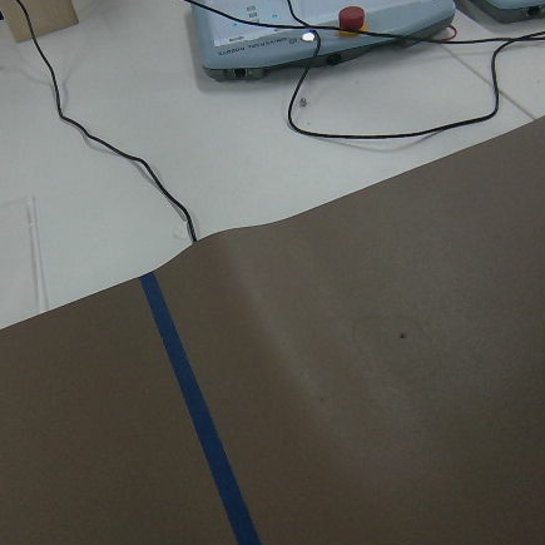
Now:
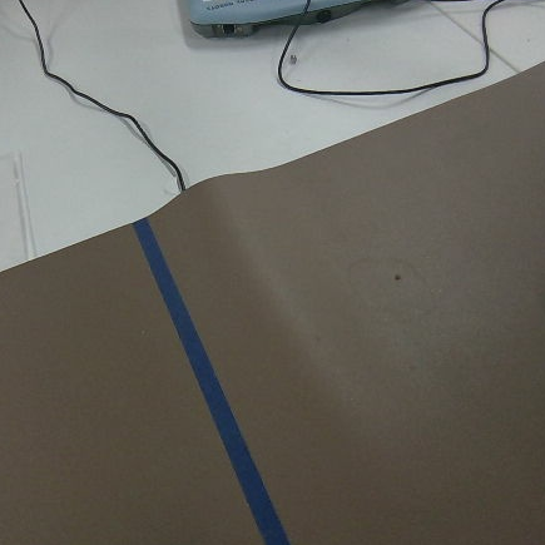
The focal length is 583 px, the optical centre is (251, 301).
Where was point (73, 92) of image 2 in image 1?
[86, 135]
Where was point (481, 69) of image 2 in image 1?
[491, 111]
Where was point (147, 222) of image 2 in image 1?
[154, 276]
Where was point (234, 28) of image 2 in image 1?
[245, 72]
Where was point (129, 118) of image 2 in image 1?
[141, 162]
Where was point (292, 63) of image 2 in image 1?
[302, 106]
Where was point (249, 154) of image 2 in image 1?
[259, 198]
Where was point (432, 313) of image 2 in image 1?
[438, 374]
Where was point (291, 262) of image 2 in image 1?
[295, 318]
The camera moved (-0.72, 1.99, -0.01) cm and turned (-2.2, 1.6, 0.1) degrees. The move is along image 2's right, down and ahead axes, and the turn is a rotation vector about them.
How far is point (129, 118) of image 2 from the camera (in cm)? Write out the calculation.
Match in image 1: (141, 162)
Lens distortion: small
With the camera's turn undone = (141, 162) rotated by (2.2, -1.6, -0.1) degrees = (123, 137)
Shift in y = 137 - 118 = 19 px
Pixels from centre = 137 - 301 = -164 px
Depth = (focal length * move down - pixels from centre * move ahead) / shift = (583 * 1.99 - (-164) * (-0.01)) / 19 = (1160.17 - 1.64) / 19 = 1158.53 / 19 = 61.0 cm
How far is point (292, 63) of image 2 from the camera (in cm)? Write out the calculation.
Match in image 1: (302, 106)
Lens distortion: small
With the camera's turn undone = (302, 106) rotated by (2.2, -1.6, -0.1) degrees = (286, 81)
Shift in y = 81 - 63 = 18 px
Pixels from centre = 81 - 301 = -220 px
Depth = (focal length * move down - pixels from centre * move ahead) / shift = (583 * 1.99 - (-220) * (-0.01)) / 18 = (1160.17 - 2.2) / 18 = 1157.97 / 18 = 64.3 cm
